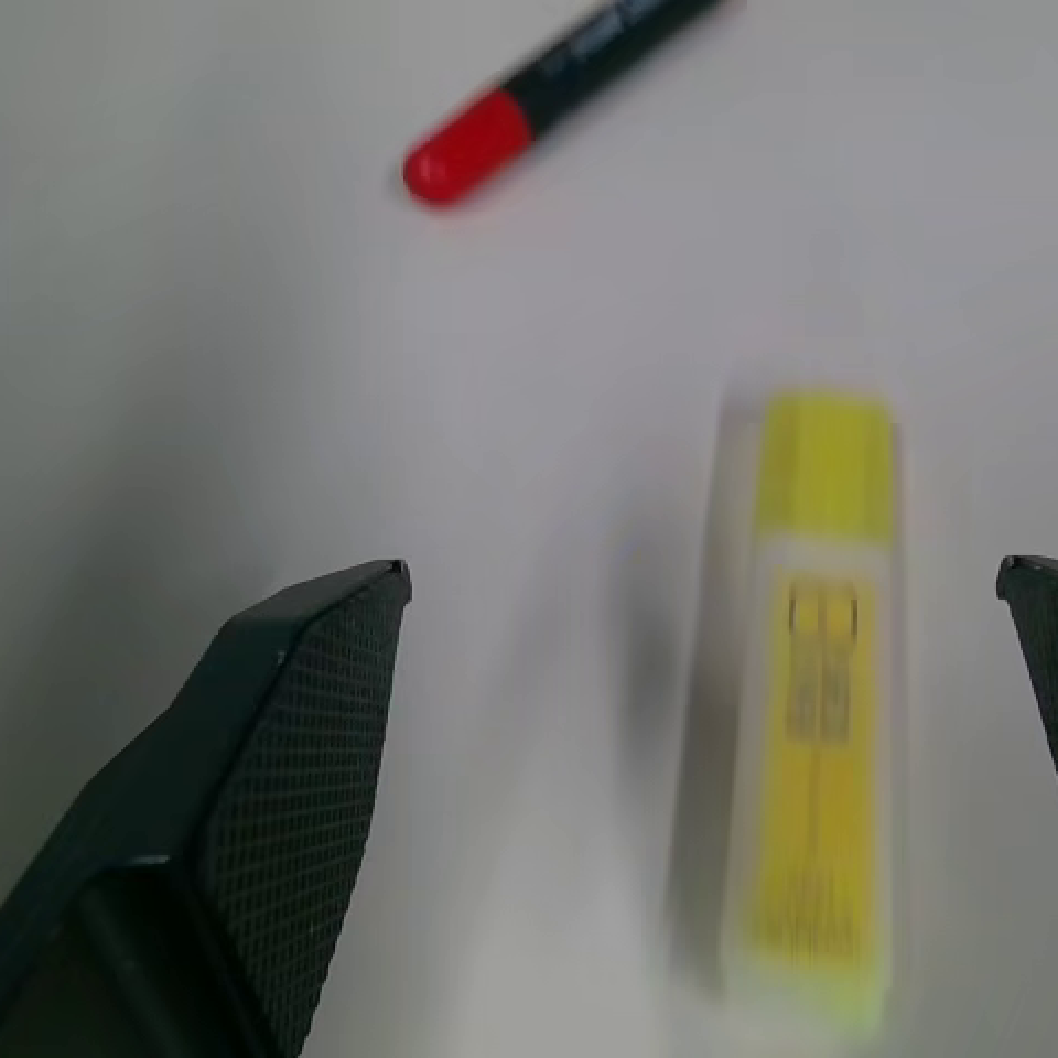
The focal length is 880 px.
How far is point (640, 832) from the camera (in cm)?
14.3
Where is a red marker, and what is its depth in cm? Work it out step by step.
Pixel: (609, 42)
Opposite edges: (538, 59), (574, 107)
Size in the image = √((574 - 538)² + (107 - 59)²) = 60 px
True size ≈ 1.5 cm
Depth = focal length × true size / size in the image = 880 × 1.5 / 60 = 22.0 cm
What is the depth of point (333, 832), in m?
0.076
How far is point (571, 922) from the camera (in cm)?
13.6
